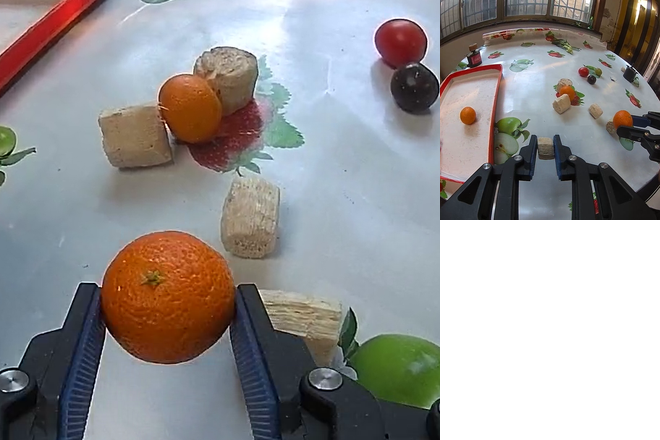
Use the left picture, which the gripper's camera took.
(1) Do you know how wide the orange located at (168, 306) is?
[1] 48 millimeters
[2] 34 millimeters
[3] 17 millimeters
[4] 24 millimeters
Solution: 2
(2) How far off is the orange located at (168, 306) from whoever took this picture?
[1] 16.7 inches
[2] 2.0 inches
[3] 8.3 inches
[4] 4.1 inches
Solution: 4
